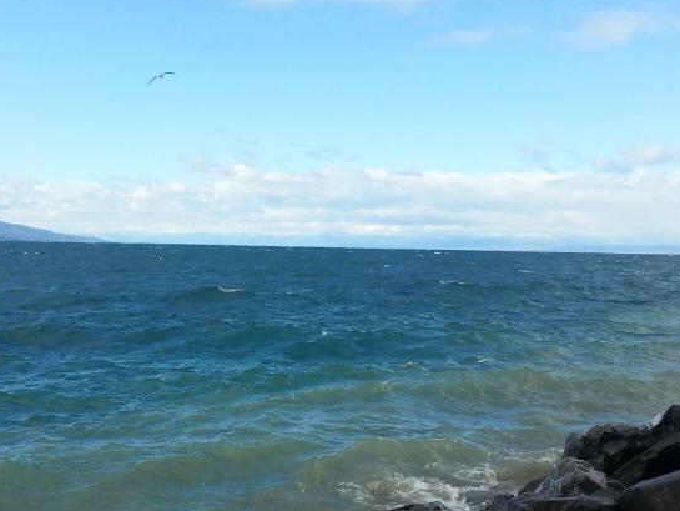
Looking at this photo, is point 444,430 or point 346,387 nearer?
point 444,430

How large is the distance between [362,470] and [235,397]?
4712mm

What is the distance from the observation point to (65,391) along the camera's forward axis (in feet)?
49.5

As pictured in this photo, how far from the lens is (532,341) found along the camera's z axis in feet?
77.7

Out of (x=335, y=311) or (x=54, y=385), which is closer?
(x=54, y=385)

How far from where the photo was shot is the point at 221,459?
10.9 meters

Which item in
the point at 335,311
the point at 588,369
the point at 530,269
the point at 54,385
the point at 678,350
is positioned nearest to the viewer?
the point at 54,385

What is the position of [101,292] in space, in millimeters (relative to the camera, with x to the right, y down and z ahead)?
(-9796, 1540, 34999)

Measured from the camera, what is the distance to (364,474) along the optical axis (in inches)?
415

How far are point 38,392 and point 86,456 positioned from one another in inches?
177

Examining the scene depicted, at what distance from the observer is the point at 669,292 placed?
47.3m

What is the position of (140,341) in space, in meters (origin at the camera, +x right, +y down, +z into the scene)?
(-5.11, 2.20, 21.76)

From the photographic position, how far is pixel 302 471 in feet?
34.3

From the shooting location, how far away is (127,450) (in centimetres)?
1121

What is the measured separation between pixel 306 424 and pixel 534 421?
3798mm

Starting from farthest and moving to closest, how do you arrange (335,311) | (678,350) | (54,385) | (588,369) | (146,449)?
(335,311), (678,350), (588,369), (54,385), (146,449)

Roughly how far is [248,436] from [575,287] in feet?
130

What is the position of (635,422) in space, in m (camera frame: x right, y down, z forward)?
(4.72, 2.71, 14.22)

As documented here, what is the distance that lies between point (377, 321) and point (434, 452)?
16.4 metres

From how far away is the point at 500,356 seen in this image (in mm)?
20713

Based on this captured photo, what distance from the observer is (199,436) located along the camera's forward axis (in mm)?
12012

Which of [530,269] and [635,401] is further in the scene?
[530,269]

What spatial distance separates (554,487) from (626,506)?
2522mm
